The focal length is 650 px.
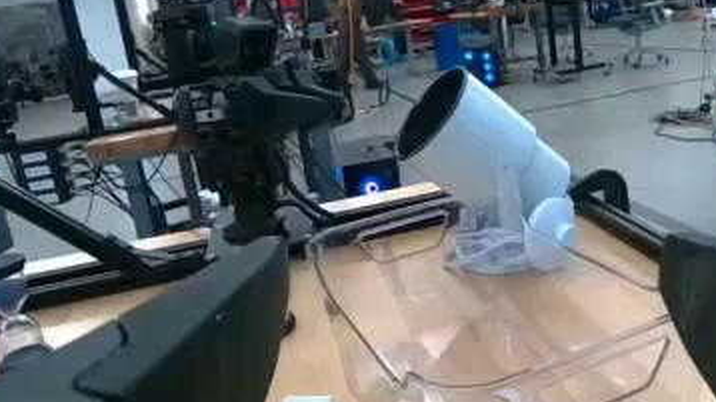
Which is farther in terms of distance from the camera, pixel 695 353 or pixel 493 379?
pixel 493 379

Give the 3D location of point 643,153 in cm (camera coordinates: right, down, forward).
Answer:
(170.4, -28.4, 372.1)

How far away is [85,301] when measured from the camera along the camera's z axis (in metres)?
0.75

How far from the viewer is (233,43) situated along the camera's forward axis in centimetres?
62.4

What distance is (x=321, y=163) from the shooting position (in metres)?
2.71

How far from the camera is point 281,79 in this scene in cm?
64.1

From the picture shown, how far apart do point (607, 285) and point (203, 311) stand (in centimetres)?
54.2

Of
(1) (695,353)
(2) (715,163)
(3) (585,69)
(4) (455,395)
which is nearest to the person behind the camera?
(1) (695,353)

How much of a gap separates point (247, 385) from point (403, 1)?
569.8 centimetres

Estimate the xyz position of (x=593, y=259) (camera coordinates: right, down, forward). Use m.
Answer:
(0.227, 0.056, 0.611)

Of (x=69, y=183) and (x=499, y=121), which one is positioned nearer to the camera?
(x=499, y=121)

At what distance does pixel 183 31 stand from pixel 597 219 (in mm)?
470

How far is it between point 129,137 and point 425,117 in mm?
1471

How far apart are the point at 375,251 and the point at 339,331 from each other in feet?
0.58

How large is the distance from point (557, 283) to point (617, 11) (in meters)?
5.57

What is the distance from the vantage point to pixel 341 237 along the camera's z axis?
0.78 meters

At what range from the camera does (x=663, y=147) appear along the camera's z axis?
3.77m

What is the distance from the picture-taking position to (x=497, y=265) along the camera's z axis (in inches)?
24.13

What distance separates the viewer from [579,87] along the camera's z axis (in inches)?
215.81

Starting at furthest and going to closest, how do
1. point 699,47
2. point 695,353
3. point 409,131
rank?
point 699,47
point 409,131
point 695,353

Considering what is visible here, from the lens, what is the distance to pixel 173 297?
84 mm

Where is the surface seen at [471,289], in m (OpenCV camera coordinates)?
(0.107, 0.082, 0.609)

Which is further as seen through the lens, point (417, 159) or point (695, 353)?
point (417, 159)
